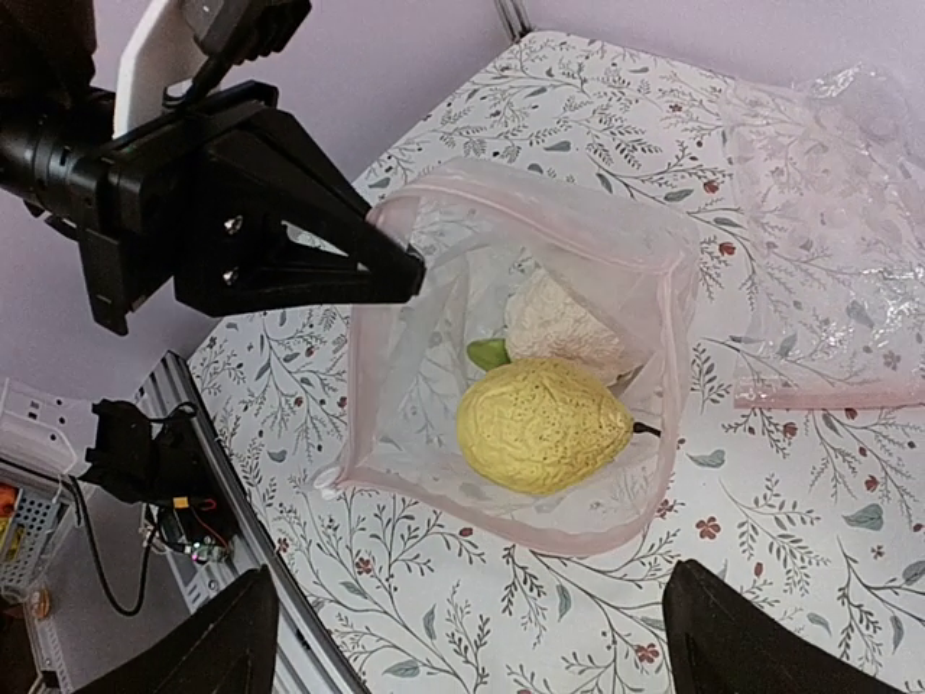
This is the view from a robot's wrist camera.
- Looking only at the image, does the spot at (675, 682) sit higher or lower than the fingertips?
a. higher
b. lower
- b
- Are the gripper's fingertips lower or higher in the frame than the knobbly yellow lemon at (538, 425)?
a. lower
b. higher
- a
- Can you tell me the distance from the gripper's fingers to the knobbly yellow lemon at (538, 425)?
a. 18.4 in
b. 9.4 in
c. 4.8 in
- c
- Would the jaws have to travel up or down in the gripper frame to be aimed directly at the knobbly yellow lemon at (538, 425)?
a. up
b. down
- b
